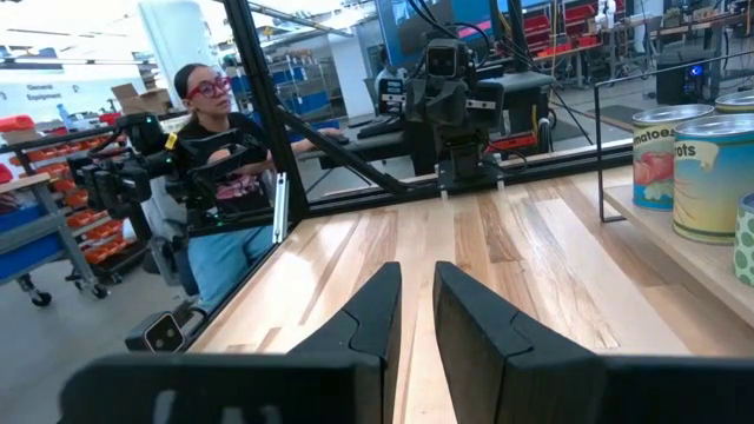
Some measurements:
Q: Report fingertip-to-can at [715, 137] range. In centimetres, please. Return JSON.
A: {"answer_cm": 33.2}
